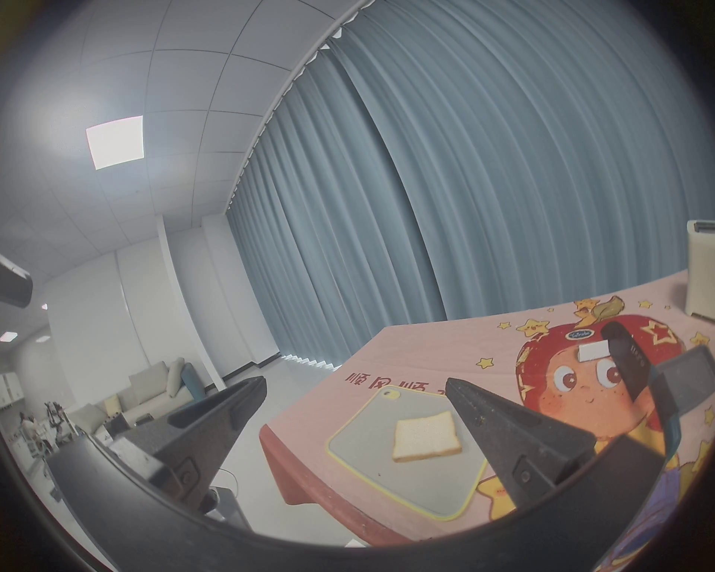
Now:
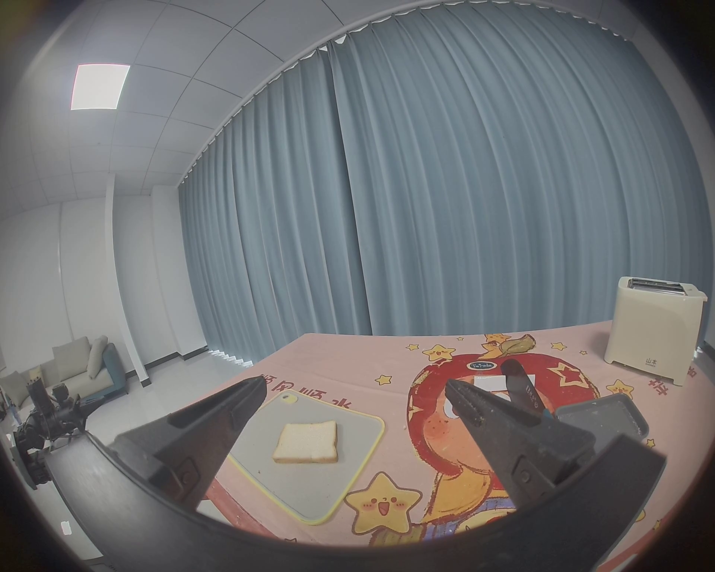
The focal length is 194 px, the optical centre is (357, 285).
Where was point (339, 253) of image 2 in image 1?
[400, 242]
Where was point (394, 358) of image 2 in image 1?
[488, 339]
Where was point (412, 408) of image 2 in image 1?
[523, 387]
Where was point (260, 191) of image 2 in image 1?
[306, 198]
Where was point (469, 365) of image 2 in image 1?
[568, 336]
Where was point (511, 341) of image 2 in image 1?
[601, 305]
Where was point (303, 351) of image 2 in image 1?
[389, 345]
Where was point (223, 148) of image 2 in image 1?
[260, 167]
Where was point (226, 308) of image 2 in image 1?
[294, 315]
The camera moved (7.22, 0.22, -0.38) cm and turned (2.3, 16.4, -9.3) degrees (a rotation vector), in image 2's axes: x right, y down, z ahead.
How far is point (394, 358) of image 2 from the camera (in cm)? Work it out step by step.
In image 1: (488, 339)
Lens distortion: too large to triangulate
Depth ≈ 47.9 cm
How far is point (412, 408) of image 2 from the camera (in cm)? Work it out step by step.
In image 1: (523, 387)
Lens distortion: too large to triangulate
Depth ≈ 29.6 cm
